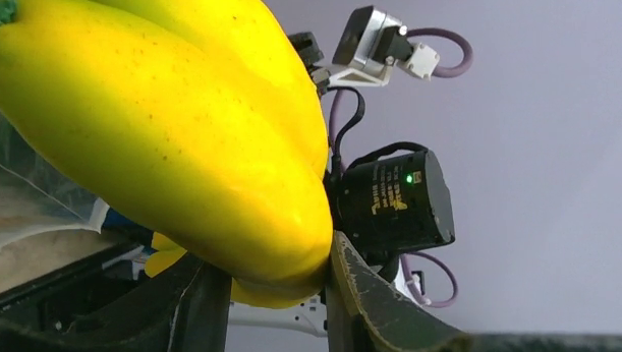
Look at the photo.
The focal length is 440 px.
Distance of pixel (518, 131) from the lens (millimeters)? 816mm
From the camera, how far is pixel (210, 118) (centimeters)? 7.7cm
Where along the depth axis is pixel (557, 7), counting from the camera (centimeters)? 78.5cm
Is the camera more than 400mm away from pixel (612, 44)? yes
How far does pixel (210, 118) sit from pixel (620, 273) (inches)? 37.9in
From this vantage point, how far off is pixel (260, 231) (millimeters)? 90mm
